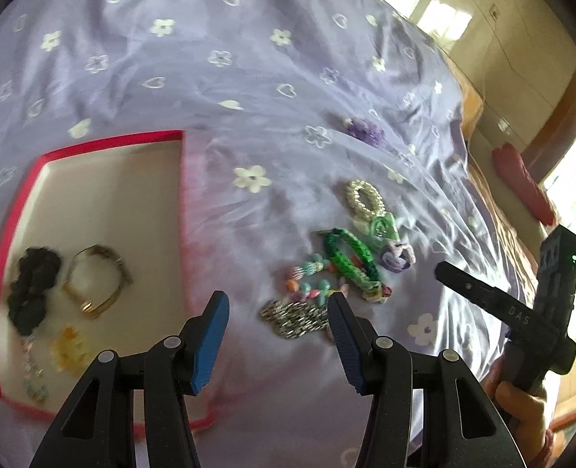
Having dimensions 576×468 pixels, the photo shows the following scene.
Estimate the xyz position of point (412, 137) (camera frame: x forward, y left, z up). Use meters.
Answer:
(0.549, -0.345, 0.264)

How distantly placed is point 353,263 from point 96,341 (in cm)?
24.0

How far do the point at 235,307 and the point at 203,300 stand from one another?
0.03m

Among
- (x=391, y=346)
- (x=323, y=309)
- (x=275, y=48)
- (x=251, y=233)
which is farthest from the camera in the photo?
(x=275, y=48)

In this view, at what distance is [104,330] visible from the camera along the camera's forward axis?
0.420 feet

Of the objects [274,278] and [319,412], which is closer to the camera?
[319,412]

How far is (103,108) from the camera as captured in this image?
0.800ft

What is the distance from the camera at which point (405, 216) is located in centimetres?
32.1

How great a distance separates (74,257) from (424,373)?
0.25 m

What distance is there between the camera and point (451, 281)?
0.545 feet

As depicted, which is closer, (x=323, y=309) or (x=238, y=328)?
(x=238, y=328)

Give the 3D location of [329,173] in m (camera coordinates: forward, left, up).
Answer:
(0.308, -0.056, 0.081)

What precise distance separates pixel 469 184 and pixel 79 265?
3.111 feet

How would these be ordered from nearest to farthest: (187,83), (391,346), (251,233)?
(391,346), (251,233), (187,83)

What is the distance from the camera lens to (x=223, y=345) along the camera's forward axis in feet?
0.51

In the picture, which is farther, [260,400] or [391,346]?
[260,400]

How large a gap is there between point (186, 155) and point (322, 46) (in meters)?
0.40

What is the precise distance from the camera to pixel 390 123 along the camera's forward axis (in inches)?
20.89

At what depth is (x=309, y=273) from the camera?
0.21 m

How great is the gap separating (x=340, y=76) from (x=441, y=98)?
1.247 ft

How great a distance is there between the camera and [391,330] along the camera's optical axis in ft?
0.66

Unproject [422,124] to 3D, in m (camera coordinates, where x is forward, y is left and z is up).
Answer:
(0.551, -0.391, 0.317)

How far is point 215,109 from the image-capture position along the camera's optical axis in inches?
11.78
